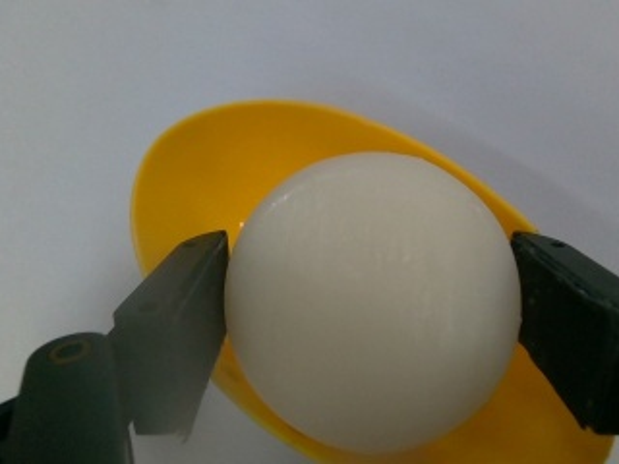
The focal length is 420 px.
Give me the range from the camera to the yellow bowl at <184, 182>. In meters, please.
0.12
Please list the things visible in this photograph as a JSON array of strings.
["smooth white rounded object", "yellow bowl-like dish", "dark gripper fingers", "pale surface"]
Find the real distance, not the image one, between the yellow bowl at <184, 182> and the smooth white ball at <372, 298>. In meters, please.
0.07
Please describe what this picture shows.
The picture shows a smooth, white, rounded object between two dark gripper fingers, above a yellow bowl-like dish on a pale surface.
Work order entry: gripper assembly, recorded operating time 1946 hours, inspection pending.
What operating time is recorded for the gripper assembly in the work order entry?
The recorded operating time is 1946 hours.
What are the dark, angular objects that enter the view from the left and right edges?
They appear to be the fingers of a gripper.
